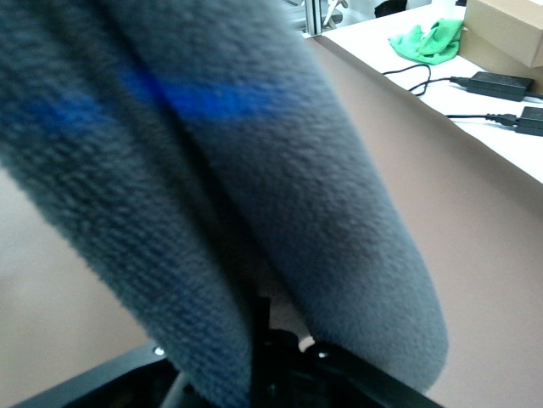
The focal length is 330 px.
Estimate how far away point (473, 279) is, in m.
0.389
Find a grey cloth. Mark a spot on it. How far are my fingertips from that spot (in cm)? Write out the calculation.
Where the fingertips would meet: at (251, 325), depth ≈ 16.4 cm
Grey cloth: at (163, 135), depth ≈ 7.9 cm
Forward = object depth - fingertip depth = 7.9 - 16.4 = -8.5 cm
Right of the fingertips ≈ -1.6 cm
Down from the fingertips ≈ -7.7 cm
Total distance = √(forward² + right² + down²) = √((-8.5)² + (-1.6)² + (-7.7)²) = 11.6 cm
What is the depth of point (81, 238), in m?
0.070
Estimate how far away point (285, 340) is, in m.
0.110
